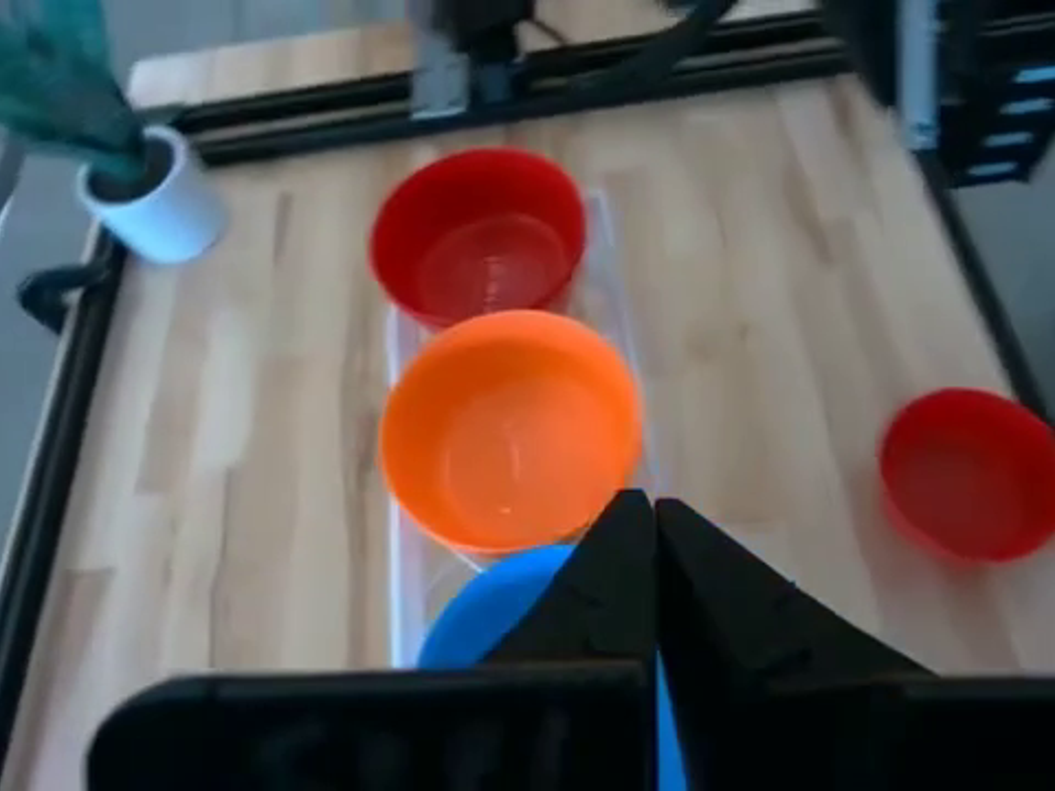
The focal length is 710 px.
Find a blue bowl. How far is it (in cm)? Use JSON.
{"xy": [497, 596], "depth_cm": 29.5}
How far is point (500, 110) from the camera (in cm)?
67.4
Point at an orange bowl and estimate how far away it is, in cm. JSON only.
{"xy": [513, 409], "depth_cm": 36.7}
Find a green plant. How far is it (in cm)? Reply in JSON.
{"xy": [14, 69], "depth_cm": 50.2}
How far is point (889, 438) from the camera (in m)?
0.478
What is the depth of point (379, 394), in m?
0.566
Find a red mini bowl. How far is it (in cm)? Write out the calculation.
Pixel: (972, 458)
Edge pixels: (978, 392), (978, 559)
Size in the image = 559 - 392 = 167 px
Physical size: about 11.1 cm
Depth = focal length * physical size / size in the image = 710 * 11.1 / 167 = 47.2 cm
